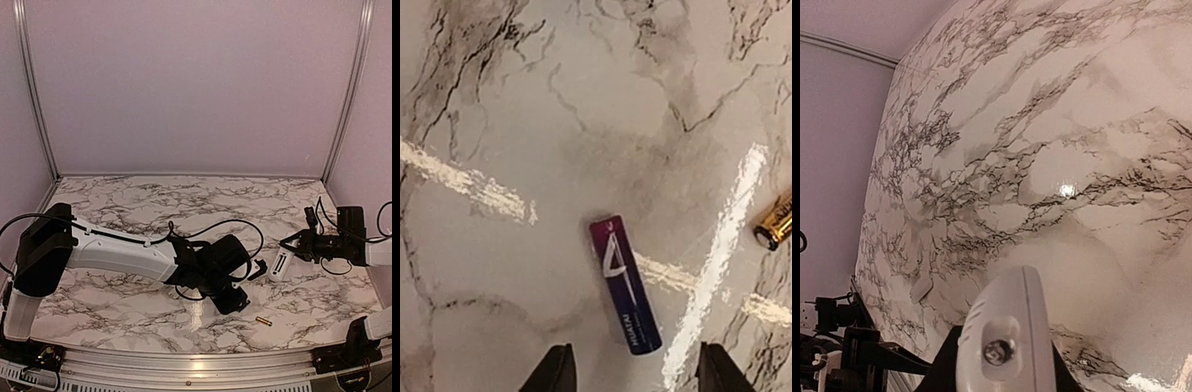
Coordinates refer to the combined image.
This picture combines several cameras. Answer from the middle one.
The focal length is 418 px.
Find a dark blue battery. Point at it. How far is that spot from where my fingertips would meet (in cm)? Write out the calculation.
Where the fingertips would meet: at (637, 364), depth: about 9.3 cm
Dark blue battery: at (625, 285), depth: about 11.6 cm
Forward = object depth - fingertip depth = 11.6 - 9.3 = 2.3 cm
Right of the fingertips: about -0.3 cm
Down from the fingertips: about -1.3 cm
Straight-line distance = sqrt(forward^2 + right^2 + down^2) = sqrt(2.3^2 + (-0.3)^2 + (-1.3)^2) = 2.7 cm
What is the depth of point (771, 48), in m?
0.146
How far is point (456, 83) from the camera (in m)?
0.126
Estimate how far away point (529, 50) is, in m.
0.132
